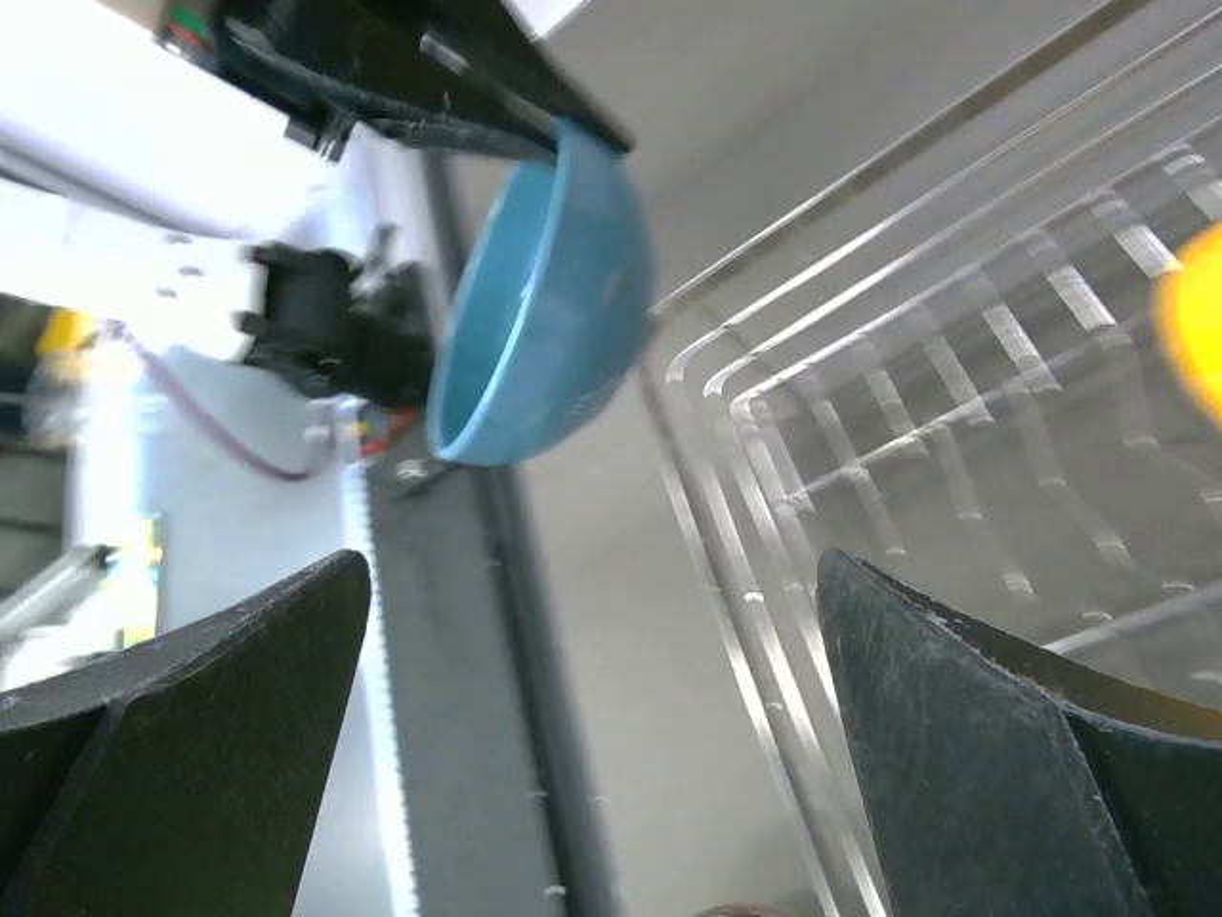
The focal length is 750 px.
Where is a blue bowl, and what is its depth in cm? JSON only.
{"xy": [545, 335], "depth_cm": 20.8}
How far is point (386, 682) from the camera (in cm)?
54.0
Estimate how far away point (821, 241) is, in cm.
42.9
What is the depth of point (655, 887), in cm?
39.9
